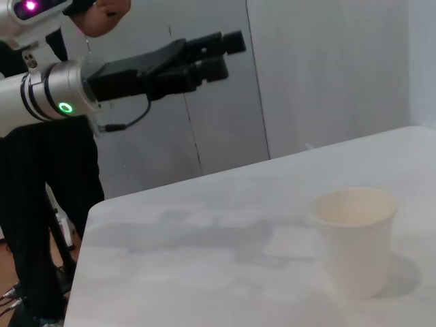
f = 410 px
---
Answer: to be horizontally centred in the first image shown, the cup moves left.
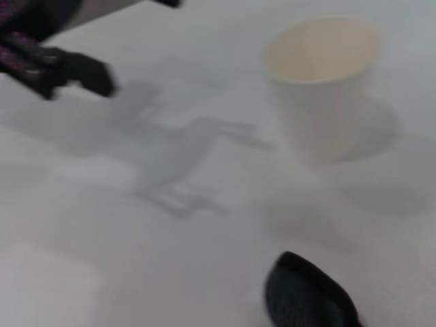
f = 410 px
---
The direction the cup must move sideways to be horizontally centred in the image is left.
